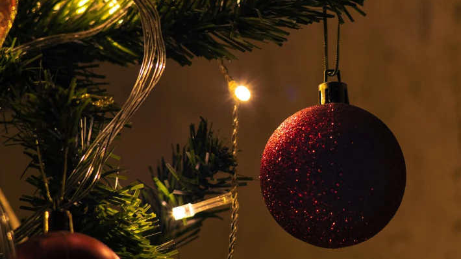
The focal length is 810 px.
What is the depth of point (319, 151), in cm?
30.3
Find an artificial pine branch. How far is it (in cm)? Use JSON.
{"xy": [224, 8], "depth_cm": 34.5}
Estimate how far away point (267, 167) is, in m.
0.318
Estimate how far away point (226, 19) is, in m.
0.344
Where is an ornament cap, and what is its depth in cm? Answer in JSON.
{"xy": [333, 91], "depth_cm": 33.5}
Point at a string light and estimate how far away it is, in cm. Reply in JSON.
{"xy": [200, 206], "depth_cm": 34.0}
